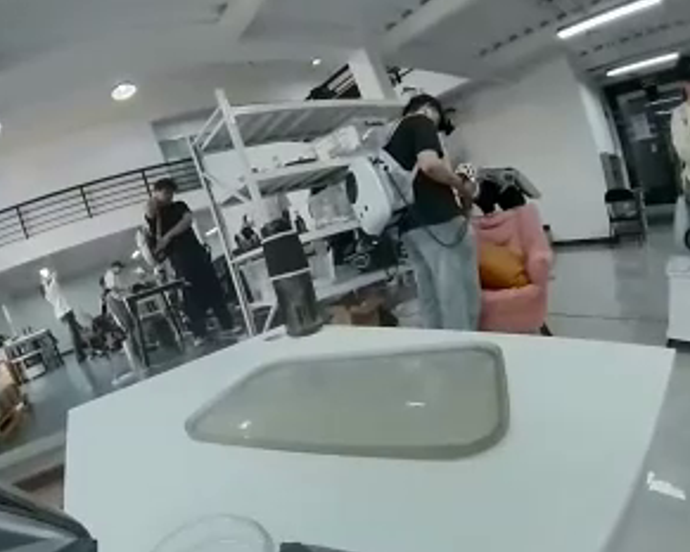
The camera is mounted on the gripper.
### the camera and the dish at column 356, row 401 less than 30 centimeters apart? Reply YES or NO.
NO

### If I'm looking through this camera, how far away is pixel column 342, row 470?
Somewhere near 28.8 centimeters.

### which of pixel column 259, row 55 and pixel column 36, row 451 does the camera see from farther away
The more distant is pixel column 259, row 55.

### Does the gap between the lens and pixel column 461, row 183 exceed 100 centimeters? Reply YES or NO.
YES

